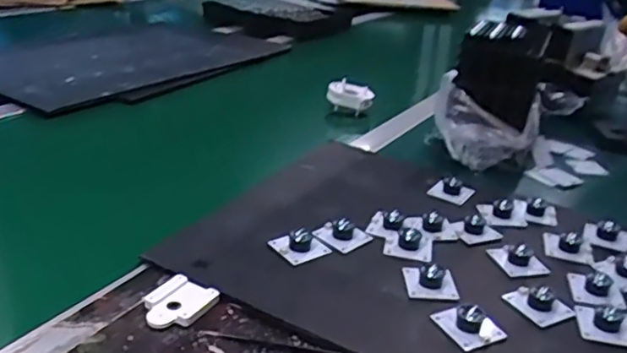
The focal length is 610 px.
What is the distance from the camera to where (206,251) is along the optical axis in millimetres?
544

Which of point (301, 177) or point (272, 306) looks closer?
point (272, 306)

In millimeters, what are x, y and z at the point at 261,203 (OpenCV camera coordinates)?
(-54, 29, 631)

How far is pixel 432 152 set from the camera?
31.78 inches

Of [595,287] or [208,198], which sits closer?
[595,287]

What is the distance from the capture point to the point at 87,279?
102.4 cm

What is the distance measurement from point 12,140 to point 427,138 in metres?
0.58

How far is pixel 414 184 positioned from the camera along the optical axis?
0.73m

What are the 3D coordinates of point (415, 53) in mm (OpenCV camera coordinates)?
(479, -578, 2853)

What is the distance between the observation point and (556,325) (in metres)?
0.50

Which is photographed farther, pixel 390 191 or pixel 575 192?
pixel 575 192

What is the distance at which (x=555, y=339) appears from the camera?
48.1cm

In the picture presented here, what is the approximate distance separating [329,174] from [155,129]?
1.169 ft

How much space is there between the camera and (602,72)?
1.03 metres

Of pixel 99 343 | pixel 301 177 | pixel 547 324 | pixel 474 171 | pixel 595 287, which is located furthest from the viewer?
pixel 474 171

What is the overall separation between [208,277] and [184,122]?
1.602ft

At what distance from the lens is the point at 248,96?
0.94 m

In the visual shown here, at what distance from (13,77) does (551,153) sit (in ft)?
2.69

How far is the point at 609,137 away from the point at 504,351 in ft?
1.96

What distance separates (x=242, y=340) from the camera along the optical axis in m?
0.45

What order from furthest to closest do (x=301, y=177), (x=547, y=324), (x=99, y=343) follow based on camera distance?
1. (x=301, y=177)
2. (x=547, y=324)
3. (x=99, y=343)

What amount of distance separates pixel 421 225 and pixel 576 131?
1.722 feet

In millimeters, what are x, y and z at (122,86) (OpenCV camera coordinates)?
(-295, -139, 935)
